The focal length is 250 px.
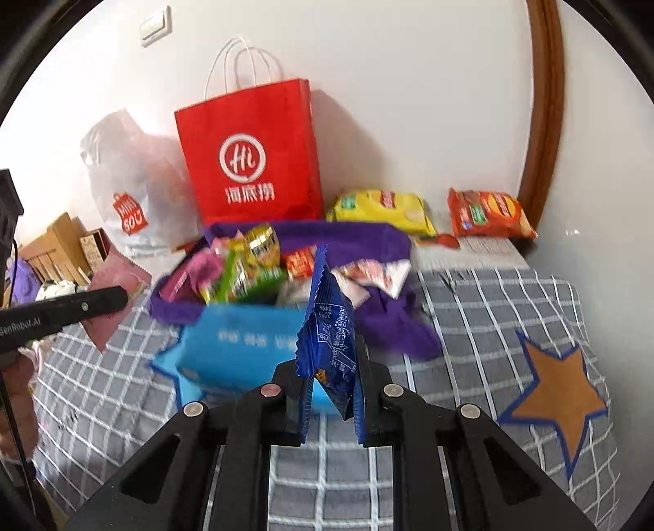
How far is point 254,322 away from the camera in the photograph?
0.222 m

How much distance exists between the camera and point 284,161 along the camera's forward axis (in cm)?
36.1

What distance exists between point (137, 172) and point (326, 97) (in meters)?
0.372

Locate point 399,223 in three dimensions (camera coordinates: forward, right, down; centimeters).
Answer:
(41.3, 11.4, -9.3)

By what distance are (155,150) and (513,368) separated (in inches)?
26.24

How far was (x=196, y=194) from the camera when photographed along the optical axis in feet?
1.338

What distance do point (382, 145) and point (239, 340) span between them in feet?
1.390

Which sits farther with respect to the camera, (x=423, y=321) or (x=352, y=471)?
(x=423, y=321)

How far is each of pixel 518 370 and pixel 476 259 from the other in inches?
8.16

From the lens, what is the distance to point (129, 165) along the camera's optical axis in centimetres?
30.8

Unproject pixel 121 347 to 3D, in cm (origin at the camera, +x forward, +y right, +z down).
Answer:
(26.4, -31.0, 10.2)

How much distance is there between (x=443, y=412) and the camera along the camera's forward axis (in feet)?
0.228

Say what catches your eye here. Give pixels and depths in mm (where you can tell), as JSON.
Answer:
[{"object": "yellow snack bag", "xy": [384, 208], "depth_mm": 426}, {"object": "orange star", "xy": [560, 387]}, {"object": "grey checked bedspread", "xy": [490, 310], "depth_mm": 281}, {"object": "pink packet", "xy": [117, 271], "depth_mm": 145}, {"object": "blue tissue pack", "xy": [241, 343], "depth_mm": 206}, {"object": "blue snack packet", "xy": [329, 326]}]

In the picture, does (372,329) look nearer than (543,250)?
Yes

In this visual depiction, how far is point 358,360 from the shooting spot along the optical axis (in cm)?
9.1

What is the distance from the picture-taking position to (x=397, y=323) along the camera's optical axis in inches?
9.58

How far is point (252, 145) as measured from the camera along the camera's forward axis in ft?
1.138

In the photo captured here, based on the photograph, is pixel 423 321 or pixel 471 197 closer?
pixel 423 321
